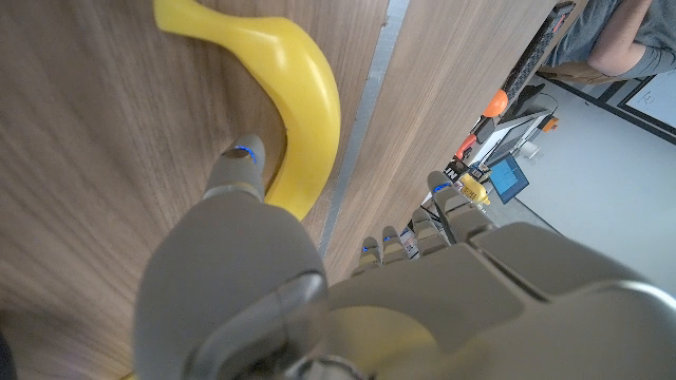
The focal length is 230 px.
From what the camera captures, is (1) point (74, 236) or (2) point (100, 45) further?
(1) point (74, 236)

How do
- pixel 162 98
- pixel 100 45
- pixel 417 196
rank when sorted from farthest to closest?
pixel 417 196, pixel 162 98, pixel 100 45

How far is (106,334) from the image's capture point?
0.19 m

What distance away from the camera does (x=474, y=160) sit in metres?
1.18

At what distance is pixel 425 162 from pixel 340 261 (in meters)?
0.22

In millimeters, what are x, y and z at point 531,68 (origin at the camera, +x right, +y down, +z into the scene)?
(640, -408, 778)

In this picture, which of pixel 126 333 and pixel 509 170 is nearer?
pixel 126 333

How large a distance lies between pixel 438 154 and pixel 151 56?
0.36 metres

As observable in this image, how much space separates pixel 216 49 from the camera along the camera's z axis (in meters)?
0.11

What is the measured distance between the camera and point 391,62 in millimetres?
184

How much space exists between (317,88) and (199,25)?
0.05m

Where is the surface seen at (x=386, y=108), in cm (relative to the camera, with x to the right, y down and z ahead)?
(4.3, -7.9, 21.6)

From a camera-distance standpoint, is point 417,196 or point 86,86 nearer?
point 86,86

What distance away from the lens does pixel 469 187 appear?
3.557 ft

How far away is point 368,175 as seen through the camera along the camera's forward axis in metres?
0.28

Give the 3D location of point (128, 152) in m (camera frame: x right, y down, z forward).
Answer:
(-0.105, -0.023, 0.117)

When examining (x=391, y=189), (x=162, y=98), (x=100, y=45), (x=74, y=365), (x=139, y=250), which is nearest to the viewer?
(x=100, y=45)

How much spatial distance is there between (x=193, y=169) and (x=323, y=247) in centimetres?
22.5

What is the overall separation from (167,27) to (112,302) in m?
0.18

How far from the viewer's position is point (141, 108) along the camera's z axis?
0.11 metres

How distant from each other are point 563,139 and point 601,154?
21.3 cm

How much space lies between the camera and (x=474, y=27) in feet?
0.71

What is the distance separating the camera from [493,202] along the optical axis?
72.61 inches
